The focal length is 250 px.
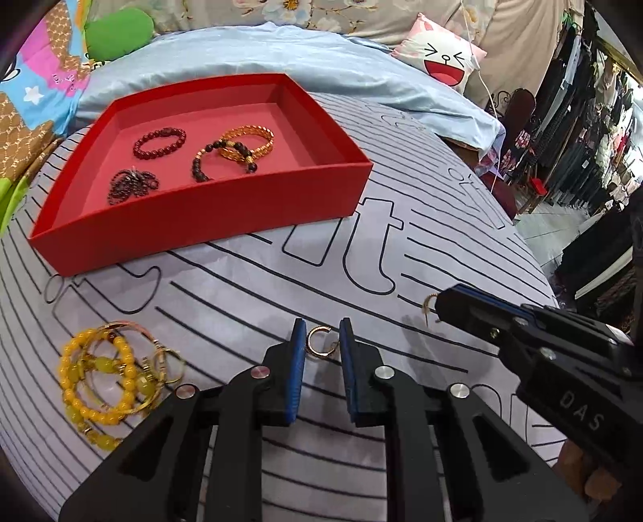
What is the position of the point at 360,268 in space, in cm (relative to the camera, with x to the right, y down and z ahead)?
(2.6, 0.5, 16.6)

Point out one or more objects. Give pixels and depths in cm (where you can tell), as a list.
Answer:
- dark chain (130, 186)
- cartoon pillow (442, 56)
- small gold ring (318, 340)
- black bead bracelet (216, 159)
- light blue blanket (281, 56): 38.8 cm
- gold bracelet (248, 143)

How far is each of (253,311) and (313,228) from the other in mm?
73

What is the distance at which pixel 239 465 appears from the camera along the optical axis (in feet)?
0.128

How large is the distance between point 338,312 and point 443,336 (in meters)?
0.075

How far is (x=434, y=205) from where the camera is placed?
0.223 metres

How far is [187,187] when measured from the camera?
0.108 m

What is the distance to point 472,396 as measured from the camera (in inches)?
2.26

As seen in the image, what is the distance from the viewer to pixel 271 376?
0.250 feet

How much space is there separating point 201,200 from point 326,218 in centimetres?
9.0

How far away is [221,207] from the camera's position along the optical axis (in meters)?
0.130

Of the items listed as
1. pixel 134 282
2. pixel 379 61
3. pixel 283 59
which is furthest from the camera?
pixel 379 61

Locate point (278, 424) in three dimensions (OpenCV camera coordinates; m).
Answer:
(-0.014, 0.051, 0.064)

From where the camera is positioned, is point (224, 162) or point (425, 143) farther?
point (425, 143)

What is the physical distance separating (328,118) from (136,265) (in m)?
0.187

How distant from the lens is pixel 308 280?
154mm

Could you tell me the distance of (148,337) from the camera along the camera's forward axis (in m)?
0.112

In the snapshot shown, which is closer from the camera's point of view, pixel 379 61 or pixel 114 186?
pixel 114 186
